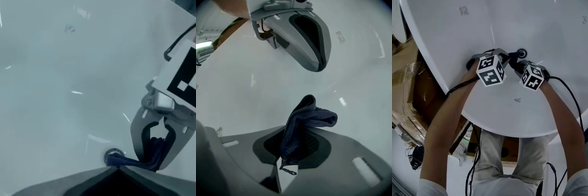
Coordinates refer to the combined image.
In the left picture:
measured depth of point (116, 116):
33.3 cm
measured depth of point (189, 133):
10.6 cm
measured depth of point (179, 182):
4.3 cm
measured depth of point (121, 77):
34.9 cm
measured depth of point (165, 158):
12.4 cm
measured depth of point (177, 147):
11.4 cm
